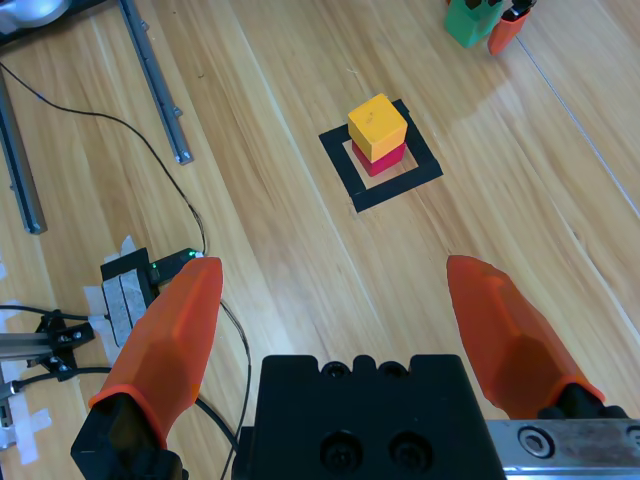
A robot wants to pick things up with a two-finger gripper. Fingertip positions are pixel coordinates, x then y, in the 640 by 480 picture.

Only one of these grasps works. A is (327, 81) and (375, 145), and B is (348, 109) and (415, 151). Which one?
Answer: B

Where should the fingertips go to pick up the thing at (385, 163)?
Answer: [[339, 152], [409, 116]]

